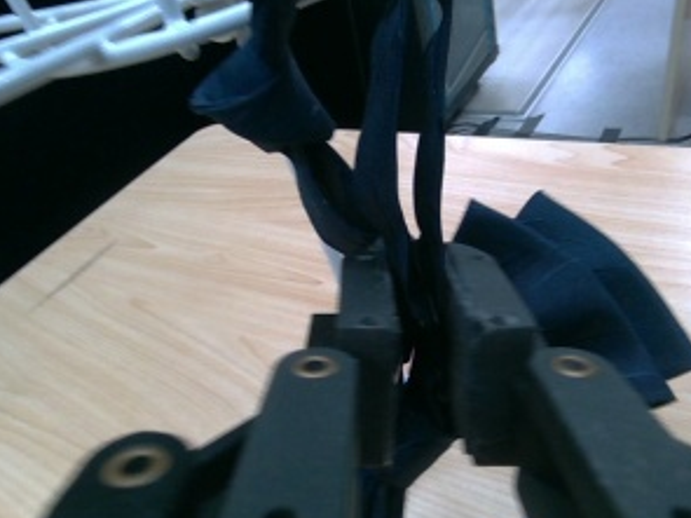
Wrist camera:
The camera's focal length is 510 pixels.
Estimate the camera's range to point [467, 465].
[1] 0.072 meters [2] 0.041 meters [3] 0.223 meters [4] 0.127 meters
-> 3
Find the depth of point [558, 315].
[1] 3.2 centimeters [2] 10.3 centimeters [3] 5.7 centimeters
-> 2
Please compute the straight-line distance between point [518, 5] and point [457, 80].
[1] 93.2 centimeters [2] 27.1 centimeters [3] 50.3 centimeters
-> 1
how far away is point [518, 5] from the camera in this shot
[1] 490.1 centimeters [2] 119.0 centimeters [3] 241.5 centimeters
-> 3
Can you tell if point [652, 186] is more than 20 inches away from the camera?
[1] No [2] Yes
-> 1
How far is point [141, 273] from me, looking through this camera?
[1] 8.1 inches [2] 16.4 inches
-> 2
